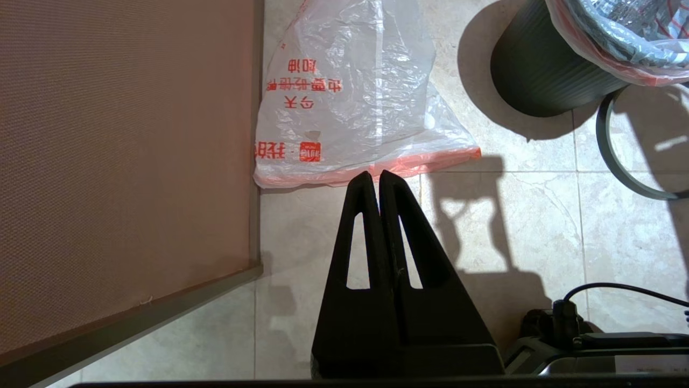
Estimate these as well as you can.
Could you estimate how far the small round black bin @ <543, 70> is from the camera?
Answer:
53.7 cm
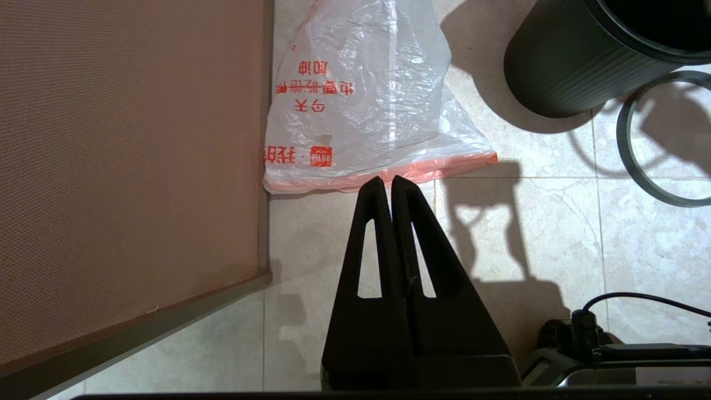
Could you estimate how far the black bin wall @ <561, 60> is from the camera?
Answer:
51.9 cm
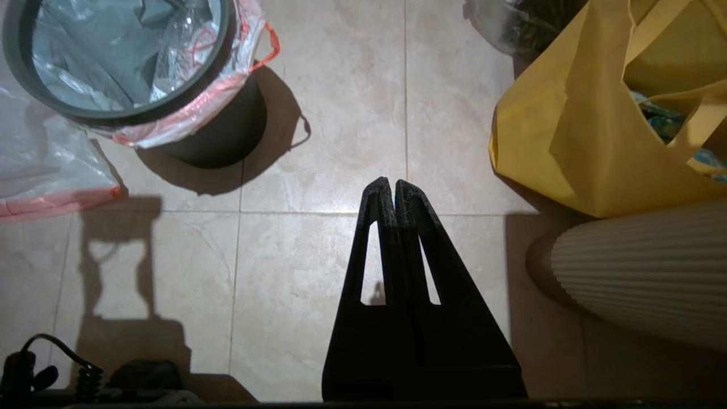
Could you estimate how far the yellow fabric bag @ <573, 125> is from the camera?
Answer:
51.6 cm
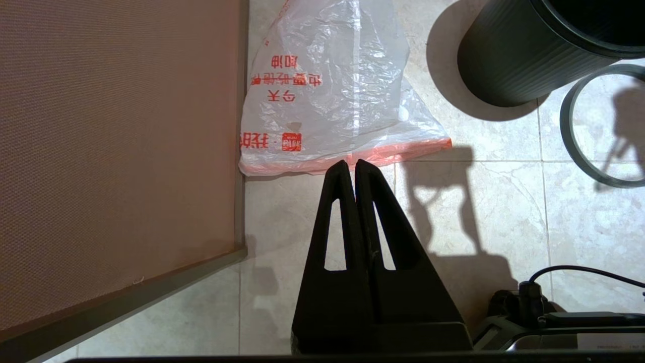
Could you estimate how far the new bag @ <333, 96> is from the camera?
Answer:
57.5 cm
